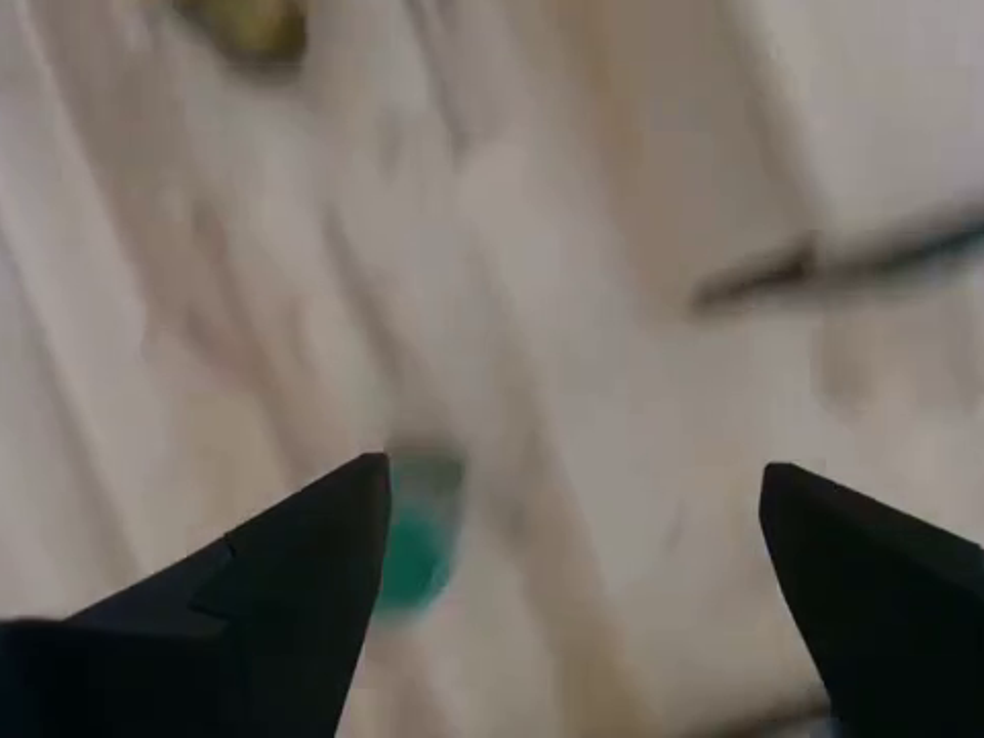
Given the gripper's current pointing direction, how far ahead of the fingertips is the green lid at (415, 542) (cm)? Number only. 9.8
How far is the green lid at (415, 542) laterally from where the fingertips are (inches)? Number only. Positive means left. 1.8
